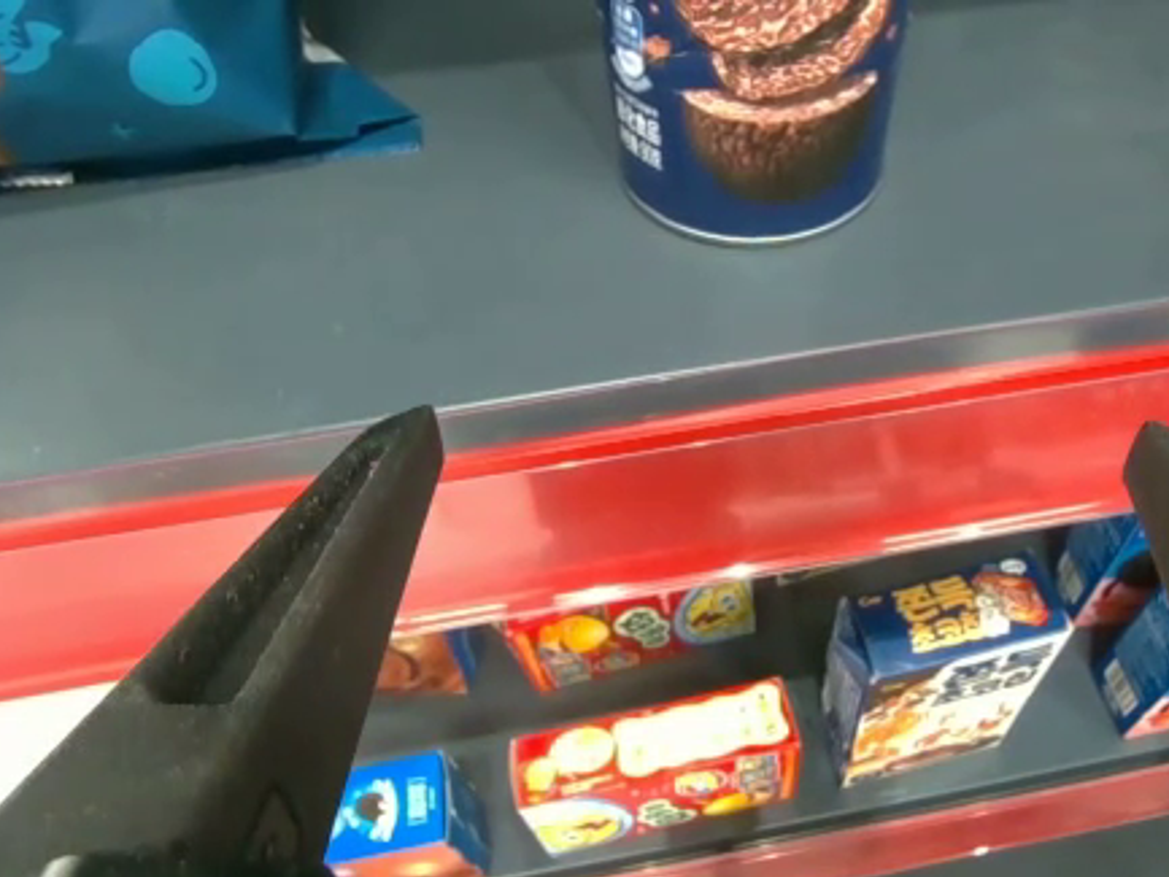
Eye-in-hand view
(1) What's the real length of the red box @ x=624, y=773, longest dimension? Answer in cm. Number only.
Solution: 14.8
